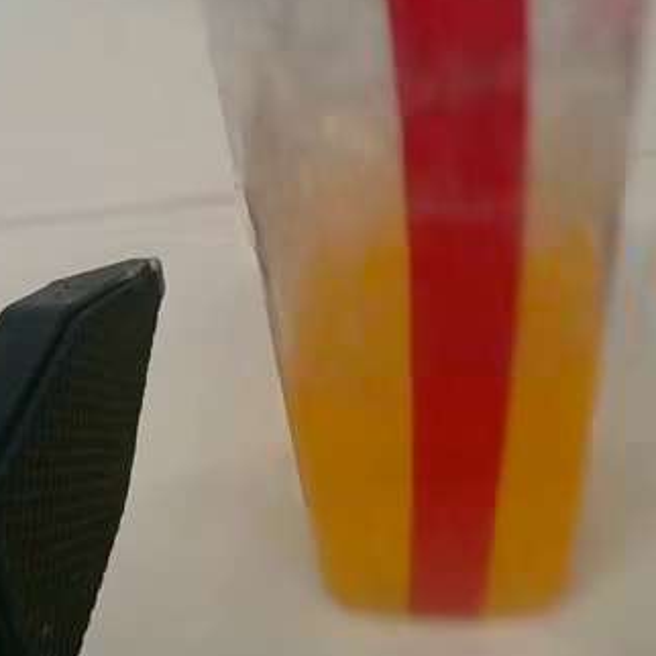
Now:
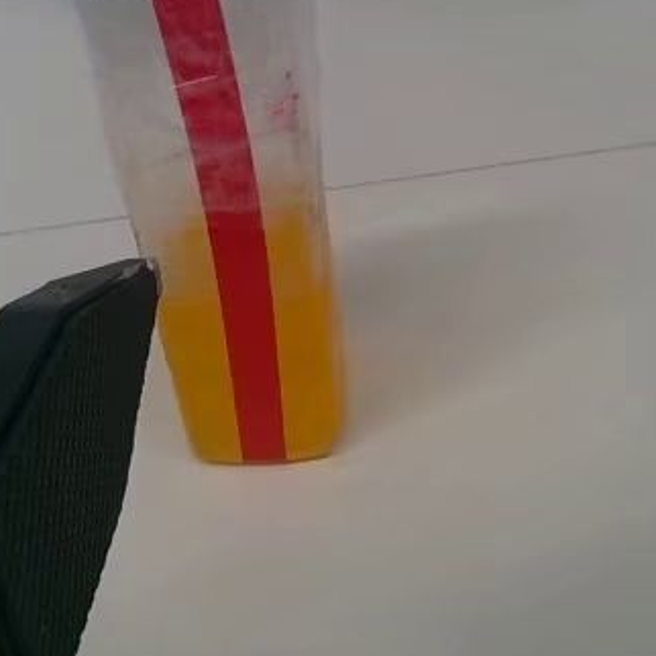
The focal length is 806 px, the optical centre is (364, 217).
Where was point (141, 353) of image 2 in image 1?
on the gripper
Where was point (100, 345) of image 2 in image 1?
on the gripper
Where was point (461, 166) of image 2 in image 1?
out of view
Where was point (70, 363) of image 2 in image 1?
on the gripper
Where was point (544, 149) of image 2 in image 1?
out of view
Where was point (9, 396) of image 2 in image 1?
on the gripper
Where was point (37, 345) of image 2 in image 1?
on the gripper
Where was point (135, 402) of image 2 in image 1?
on the gripper
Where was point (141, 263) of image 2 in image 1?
on the gripper
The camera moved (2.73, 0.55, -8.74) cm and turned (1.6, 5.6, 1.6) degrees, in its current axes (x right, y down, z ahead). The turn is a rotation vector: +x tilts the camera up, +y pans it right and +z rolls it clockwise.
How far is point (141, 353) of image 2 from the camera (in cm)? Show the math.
Same point in image 1: it moves with the camera, so can't triangulate
Estimated depth ≈ 9.7 cm
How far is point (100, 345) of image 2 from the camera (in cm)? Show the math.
Same point in image 1: it moves with the camera, so can't triangulate
Estimated depth ≈ 8.2 cm
